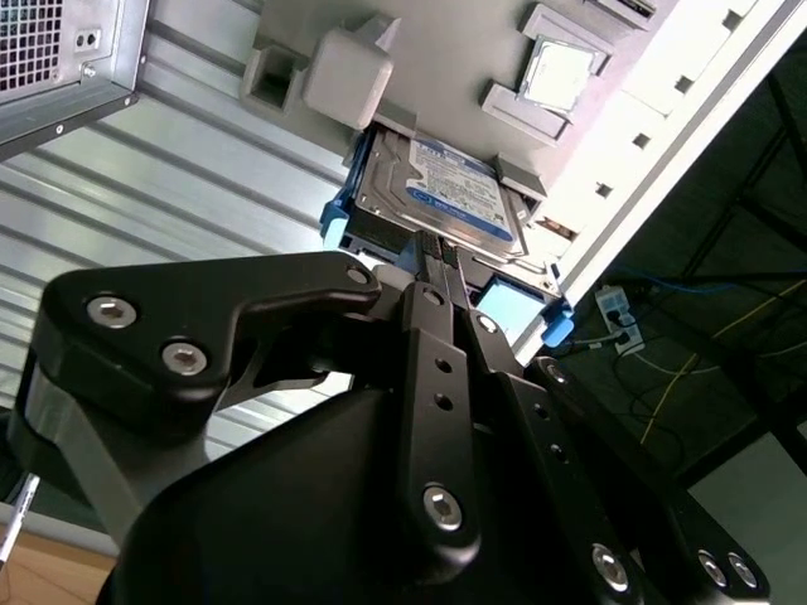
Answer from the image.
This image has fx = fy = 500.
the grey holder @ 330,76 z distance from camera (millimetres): 186
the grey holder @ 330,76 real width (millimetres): 29
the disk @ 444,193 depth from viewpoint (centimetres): 25.5
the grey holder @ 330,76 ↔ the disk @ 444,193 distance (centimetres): 8.9
